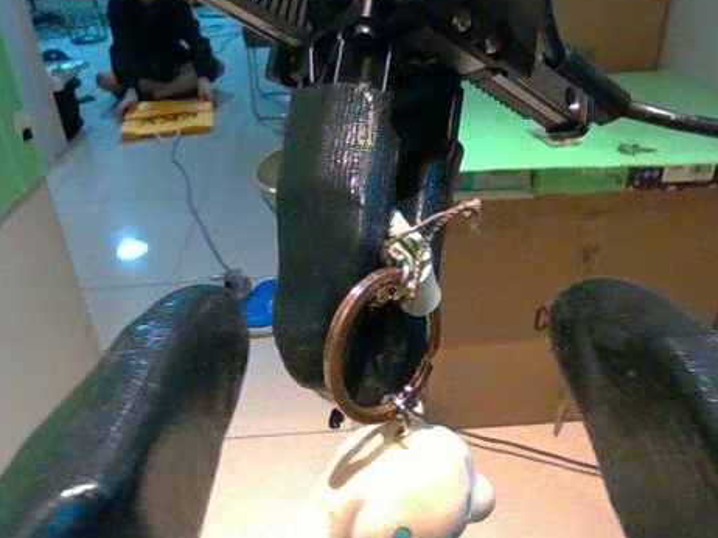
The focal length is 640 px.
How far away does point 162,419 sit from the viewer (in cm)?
6.8

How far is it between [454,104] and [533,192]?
833mm

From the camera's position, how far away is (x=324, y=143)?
0.115m

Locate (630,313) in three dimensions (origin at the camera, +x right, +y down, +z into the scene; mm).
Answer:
(36, 6, 84)

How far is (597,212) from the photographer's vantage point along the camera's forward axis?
96.8cm

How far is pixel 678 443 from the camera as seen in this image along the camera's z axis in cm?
7.0

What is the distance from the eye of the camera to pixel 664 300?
0.086 metres

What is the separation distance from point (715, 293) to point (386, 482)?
1.115 meters

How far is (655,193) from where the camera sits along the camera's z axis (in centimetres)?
95.7

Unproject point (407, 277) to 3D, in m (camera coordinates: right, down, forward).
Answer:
(0.009, 0.002, 0.112)

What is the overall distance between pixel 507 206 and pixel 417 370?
86.6 centimetres

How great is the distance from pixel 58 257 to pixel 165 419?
3.173 feet

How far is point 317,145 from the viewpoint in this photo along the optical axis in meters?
0.116

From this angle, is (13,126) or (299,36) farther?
(13,126)

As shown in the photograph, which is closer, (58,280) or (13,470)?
(13,470)

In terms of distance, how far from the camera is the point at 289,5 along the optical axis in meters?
0.137

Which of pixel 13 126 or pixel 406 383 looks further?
pixel 13 126
